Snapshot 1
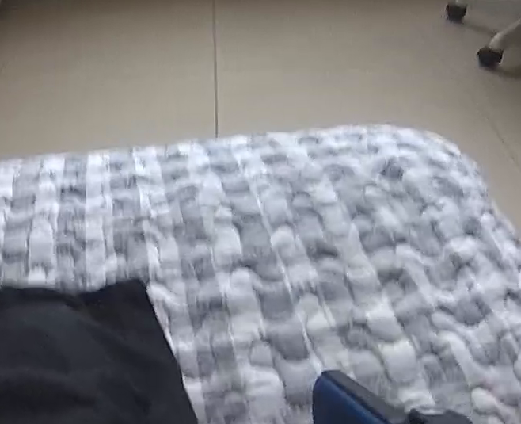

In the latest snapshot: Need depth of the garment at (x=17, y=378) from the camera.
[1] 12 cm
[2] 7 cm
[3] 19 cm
[3] 19 cm
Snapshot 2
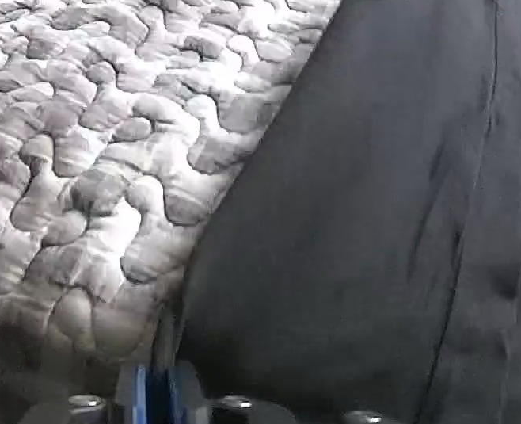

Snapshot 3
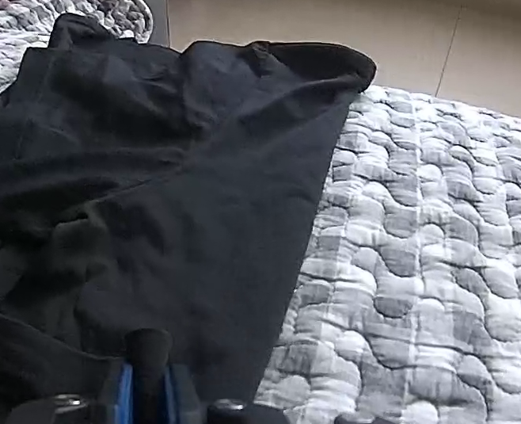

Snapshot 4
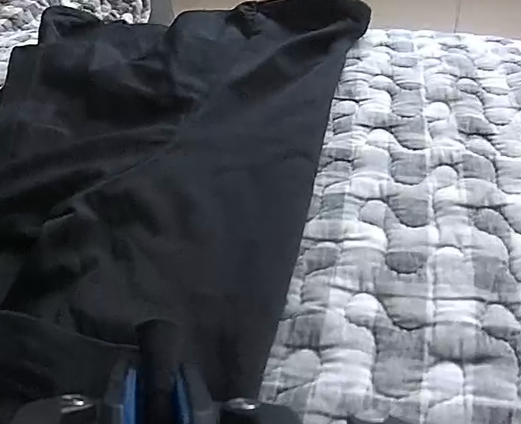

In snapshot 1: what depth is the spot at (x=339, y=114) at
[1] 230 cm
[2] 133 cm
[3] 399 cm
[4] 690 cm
[2] 133 cm
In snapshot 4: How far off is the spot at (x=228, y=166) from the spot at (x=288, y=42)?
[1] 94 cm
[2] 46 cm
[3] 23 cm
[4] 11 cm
[4] 11 cm
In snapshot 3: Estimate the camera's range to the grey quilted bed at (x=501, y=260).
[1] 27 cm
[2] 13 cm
[1] 27 cm
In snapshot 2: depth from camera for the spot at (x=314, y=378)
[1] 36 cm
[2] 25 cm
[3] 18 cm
[3] 18 cm
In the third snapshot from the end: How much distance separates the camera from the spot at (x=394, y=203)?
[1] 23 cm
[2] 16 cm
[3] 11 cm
[1] 23 cm
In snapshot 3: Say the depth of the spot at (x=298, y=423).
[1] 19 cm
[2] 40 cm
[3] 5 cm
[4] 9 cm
[1] 19 cm
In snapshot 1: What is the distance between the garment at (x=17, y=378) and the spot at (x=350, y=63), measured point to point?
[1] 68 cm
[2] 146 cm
[2] 146 cm
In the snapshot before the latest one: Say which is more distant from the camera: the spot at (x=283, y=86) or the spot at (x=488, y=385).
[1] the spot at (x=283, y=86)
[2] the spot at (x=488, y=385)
[1] the spot at (x=283, y=86)
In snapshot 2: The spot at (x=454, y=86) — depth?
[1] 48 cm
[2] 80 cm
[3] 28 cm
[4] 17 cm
[3] 28 cm
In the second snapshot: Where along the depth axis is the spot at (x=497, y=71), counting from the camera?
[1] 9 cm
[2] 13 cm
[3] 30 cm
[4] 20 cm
[3] 30 cm
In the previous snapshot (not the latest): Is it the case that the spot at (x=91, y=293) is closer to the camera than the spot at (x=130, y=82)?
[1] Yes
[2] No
[1] Yes
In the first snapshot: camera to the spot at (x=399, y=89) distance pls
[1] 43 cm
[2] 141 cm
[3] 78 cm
[2] 141 cm
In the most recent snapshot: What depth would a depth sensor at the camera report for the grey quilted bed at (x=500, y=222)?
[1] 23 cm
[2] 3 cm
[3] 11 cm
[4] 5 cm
[1] 23 cm
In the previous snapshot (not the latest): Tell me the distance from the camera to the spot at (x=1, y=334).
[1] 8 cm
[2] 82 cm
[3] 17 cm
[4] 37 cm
[3] 17 cm
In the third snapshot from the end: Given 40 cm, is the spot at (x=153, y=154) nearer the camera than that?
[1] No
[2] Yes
[2] Yes
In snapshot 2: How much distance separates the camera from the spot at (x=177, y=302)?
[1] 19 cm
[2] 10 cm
[1] 19 cm
